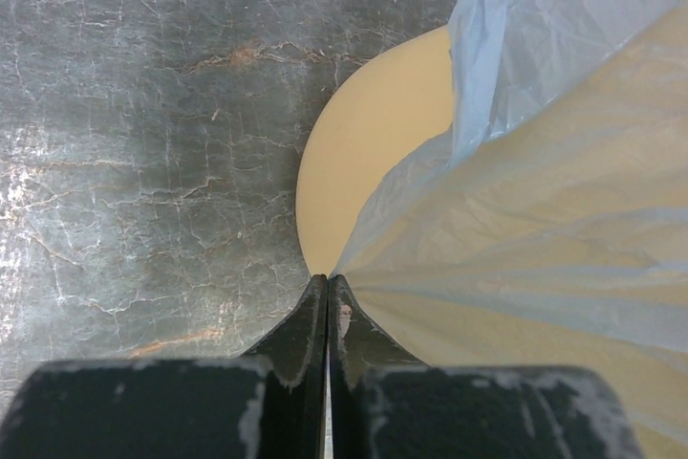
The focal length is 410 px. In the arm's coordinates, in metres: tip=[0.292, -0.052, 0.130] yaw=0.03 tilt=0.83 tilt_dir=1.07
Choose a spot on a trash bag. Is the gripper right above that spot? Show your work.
Trash bag: at (533, 240)
Where the gripper would land: (235, 229)
Offset right in the picture ≈ 0.159 m
Offset up in the picture ≈ -0.008 m
Picture right, in the arm's axes = (cos(yaw), sin(yaw)) = (cos(0.03), sin(0.03)) = (1.000, 0.030)
Picture up, in the arm's axes = (-sin(yaw), cos(yaw)) = (-0.030, 1.000)
Move = offset right × picture right + offset up × picture up = 0.159 × (1.000, 0.030) + (-0.008) × (-0.030, 1.000) = (0.159, -0.003) m
Target = tip + move = (0.292, -0.052) + (0.159, -0.003) = (0.451, -0.055) m
Distance to move = √(0.159² + (-0.003)²) = 0.159 m
Lined up (within 0.02 m)? 0.159 ≥ 0.02, so no
